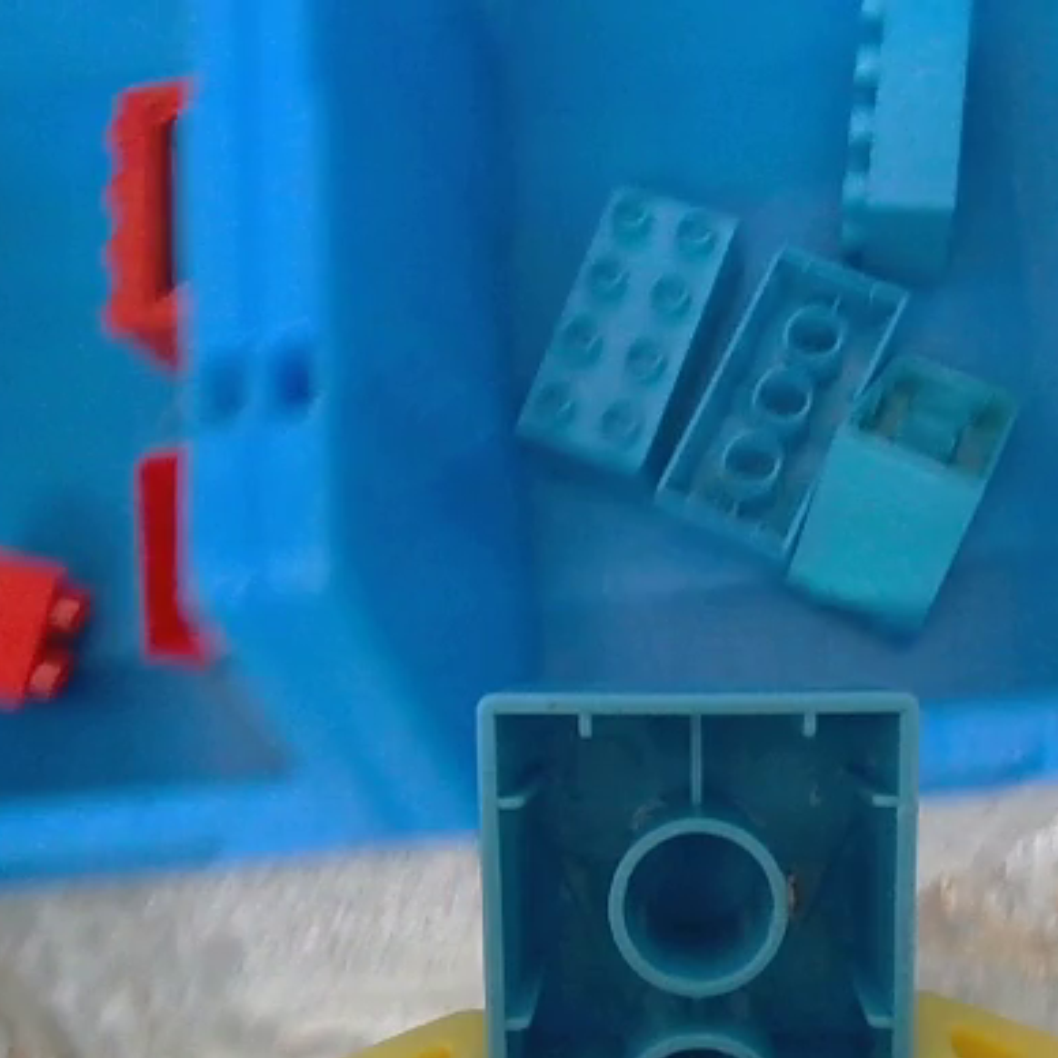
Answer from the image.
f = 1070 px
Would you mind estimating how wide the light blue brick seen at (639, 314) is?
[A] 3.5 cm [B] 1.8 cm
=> A
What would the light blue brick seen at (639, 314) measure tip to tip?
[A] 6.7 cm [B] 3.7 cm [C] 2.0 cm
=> A
